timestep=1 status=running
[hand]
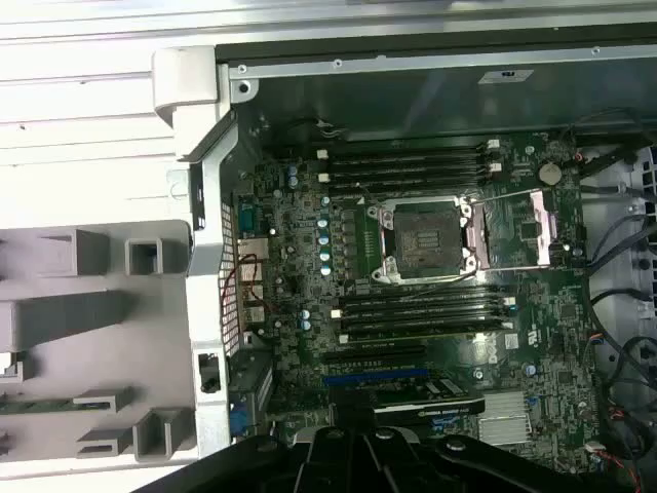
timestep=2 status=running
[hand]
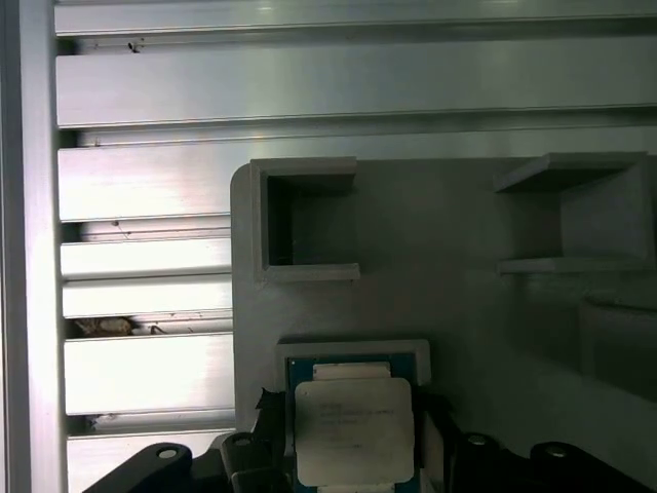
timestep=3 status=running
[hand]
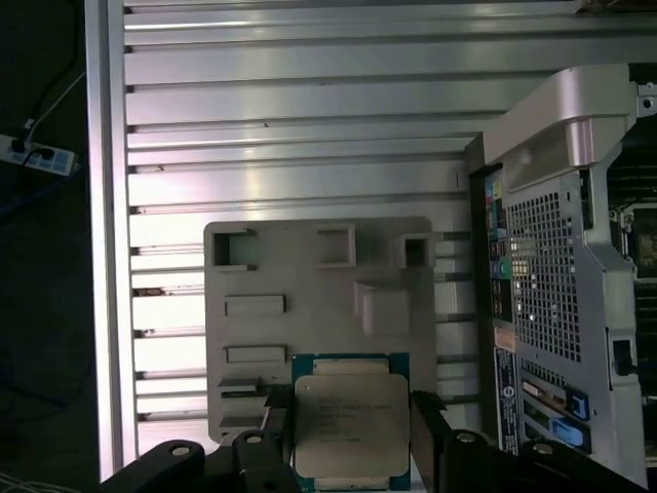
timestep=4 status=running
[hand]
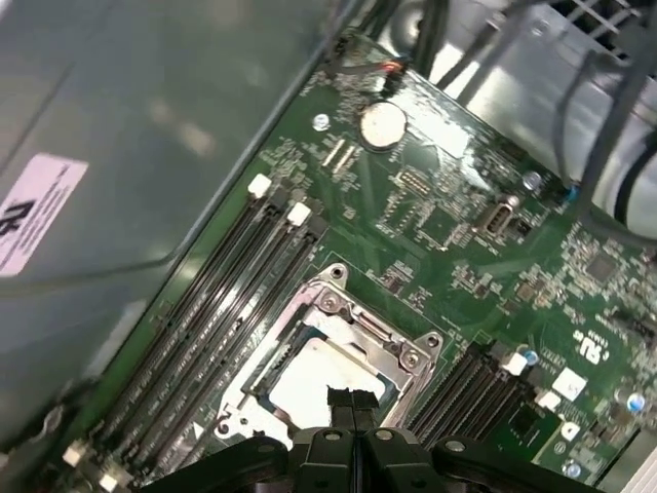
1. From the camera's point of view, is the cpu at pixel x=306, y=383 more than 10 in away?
Nope
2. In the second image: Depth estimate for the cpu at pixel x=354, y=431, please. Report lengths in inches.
5.8
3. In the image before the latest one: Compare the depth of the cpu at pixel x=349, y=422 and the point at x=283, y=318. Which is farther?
point at x=283, y=318
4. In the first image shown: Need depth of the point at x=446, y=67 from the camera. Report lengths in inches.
8.5
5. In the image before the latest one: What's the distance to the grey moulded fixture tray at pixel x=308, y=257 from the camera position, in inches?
15.2
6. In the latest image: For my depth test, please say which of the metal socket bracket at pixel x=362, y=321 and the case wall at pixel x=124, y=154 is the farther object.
metal socket bracket
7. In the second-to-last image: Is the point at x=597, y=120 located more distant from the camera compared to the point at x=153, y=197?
Nope
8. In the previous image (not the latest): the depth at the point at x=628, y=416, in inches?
8.9
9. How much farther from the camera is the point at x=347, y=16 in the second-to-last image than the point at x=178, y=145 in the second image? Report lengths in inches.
9.0
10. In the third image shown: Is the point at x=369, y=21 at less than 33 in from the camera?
Yep
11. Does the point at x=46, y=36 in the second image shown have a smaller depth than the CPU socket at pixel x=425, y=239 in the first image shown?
Yep
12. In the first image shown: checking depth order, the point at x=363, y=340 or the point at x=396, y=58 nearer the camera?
point at x=396, y=58
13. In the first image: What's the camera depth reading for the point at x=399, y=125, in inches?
13.1
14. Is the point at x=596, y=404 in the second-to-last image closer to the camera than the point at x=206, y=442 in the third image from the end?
Nope
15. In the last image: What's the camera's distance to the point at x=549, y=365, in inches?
7.7
